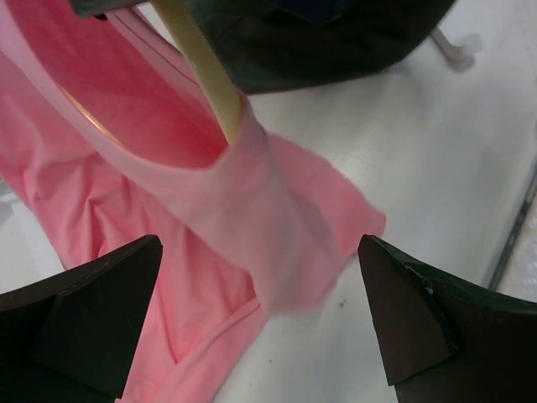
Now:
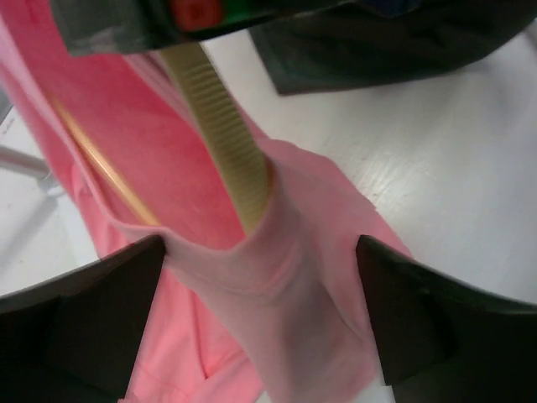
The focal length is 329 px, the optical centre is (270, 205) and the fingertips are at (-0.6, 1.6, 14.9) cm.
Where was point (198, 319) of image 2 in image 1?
[164, 307]
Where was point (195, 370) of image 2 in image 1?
[164, 357]
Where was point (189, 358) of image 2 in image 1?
[158, 345]
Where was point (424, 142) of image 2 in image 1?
[361, 133]
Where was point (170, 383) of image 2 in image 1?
[141, 374]
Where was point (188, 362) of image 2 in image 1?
[157, 350]
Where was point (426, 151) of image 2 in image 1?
[362, 140]
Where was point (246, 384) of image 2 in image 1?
[214, 363]
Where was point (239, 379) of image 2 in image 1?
[208, 360]
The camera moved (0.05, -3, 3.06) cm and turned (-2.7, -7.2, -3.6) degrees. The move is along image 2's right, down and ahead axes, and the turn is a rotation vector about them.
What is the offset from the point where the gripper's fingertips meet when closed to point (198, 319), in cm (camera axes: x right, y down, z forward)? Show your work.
In image 1: (164, 307)
Lens distortion: small
With the camera's turn undone = (164, 307) rotated by (2.7, 7.2, 3.6) degrees = (204, 282)
Disparity in y = 282 - 319 = -37 px
Pixels from centre = 282 - 205 = 77 px
Depth = (focal length * move down - pixels from centre * move ahead) / disparity = (329 * (-3) - 77 * 3.06) / (-37) = (-987 - 235.62) / (-37) = -1222.62 / (-37) = 33.0 cm
Right of the camera = (x - centre x) * depth / focal length = (198 - 270) * 33.0 / 329 = -7.2 cm
Down from the camera = (y - centre y) * depth / focal length = (319 - 205) * 33.0 / 329 = 11.4 cm
From the fingertips = (right, down, depth) - fingertips = (-7.2, 11.4, 33.0) - (-0.6, 1.6, 14.9) = (-6.6, 9.8, 18.1) cm
If I closed now, would that point be between the fingertips? no
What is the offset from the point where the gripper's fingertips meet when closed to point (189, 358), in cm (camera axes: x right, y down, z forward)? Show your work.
In image 1: (158, 345)
Lens distortion: small
With the camera's turn undone = (158, 345) rotated by (2.7, 7.2, 3.6) degrees = (196, 317)
Disparity in y = 317 - 358 = -41 px
Pixels from centre = 317 - 205 = 112 px
Depth = (focal length * move down - pixels from centre * move ahead) / disparity = (329 * (-3) - 112 * 3.06) / (-41) = (-987 - 342.72) / (-41) = -1329.72 / (-41) = 32.4 cm
Right of the camera = (x - centre x) * depth / focal length = (189 - 270) * 32.4 / 329 = -8.0 cm
Down from the camera = (y - centre y) * depth / focal length = (358 - 205) * 32.4 / 329 = 15.1 cm
From the fingertips = (right, down, depth) - fingertips = (-8.0, 15.1, 32.4) - (-0.6, 1.6, 14.9) = (-7.4, 13.5, 17.5) cm
If I closed now, would that point be between the fingertips? no
